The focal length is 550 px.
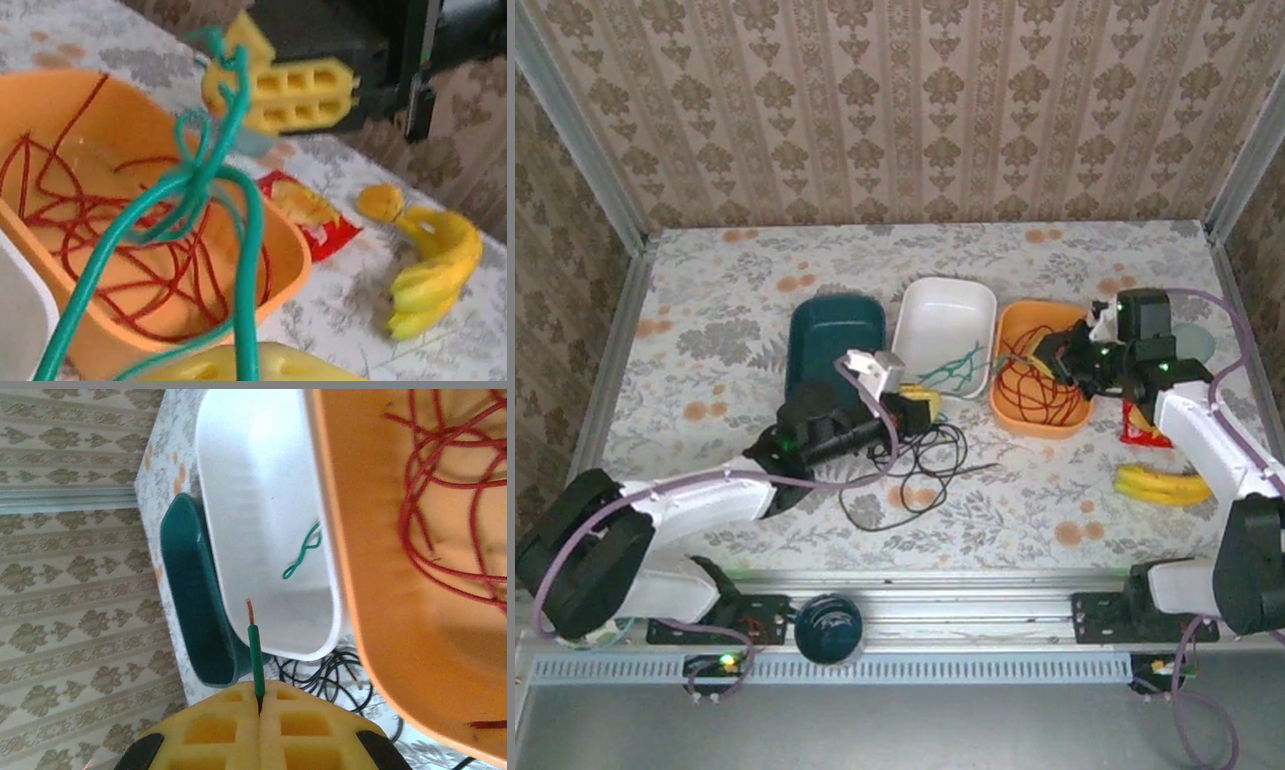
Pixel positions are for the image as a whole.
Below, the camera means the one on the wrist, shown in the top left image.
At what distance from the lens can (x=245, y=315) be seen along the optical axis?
0.081m

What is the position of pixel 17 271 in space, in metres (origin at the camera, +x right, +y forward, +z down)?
(-0.111, 0.253, 0.038)

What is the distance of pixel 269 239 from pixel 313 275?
8.6 centimetres

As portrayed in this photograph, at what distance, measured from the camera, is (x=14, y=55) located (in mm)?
522

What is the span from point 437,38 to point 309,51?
56 millimetres

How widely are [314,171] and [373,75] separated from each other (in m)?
0.349

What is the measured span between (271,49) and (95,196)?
8.44 inches

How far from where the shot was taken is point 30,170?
1.302ft

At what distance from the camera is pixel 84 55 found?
0.578m

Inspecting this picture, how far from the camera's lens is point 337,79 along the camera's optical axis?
0.224m

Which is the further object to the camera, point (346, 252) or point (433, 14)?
point (346, 252)

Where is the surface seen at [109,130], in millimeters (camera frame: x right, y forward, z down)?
(-118, 442, -49)

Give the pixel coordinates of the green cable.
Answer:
(192, 165)

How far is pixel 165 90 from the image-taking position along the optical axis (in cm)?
58.7

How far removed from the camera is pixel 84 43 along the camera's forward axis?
601 millimetres

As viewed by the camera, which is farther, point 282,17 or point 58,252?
point 58,252

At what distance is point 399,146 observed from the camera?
2.250ft

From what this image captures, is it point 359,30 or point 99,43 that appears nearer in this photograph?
point 359,30
